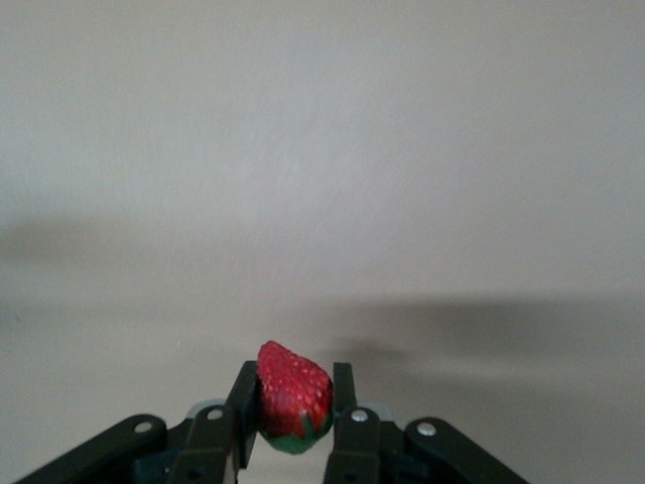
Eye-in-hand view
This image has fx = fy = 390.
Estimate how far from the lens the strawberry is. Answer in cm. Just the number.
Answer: 12.4
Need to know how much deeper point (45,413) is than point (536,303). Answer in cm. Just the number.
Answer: 4.5
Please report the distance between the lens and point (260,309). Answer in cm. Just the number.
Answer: 23.0
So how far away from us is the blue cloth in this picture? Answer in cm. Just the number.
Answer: Not in this picture
